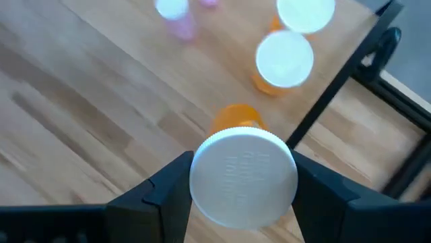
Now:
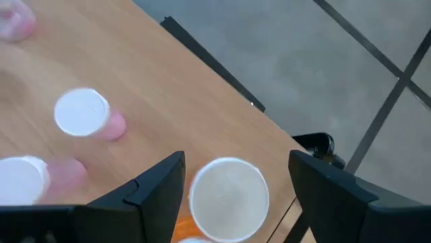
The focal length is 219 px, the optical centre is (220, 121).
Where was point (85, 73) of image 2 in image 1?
out of view
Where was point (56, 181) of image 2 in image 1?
[177, 38]
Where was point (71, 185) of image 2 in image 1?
[186, 41]
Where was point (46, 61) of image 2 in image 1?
out of view
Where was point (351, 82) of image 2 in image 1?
out of view
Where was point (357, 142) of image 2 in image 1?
out of view
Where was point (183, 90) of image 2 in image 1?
out of view
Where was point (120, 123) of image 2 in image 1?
out of view
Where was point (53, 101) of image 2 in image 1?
out of view
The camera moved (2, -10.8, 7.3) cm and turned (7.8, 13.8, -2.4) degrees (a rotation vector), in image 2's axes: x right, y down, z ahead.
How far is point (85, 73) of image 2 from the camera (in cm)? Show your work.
Match in image 1: out of view, so can't triangulate
Depth by eye ~ 18.0 cm
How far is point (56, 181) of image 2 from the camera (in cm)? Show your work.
Match in image 1: (177, 38)
Lens distortion: small
Without the rotation = (177, 38) rotated by (-7.8, -13.8, 2.4) degrees = (125, 63)
Disparity in y = 63 - 181 = -118 px
Pixels from centre = 63 - 121 = -58 px
Depth = (focal length * move down - pixels from centre * move ahead) / disparity = (219 * (-10.8) - (-58) * 7.3) / (-118) = (-2365.2 - (-423.4)) / (-118) = -1941.8 / (-118) = 16.5 cm
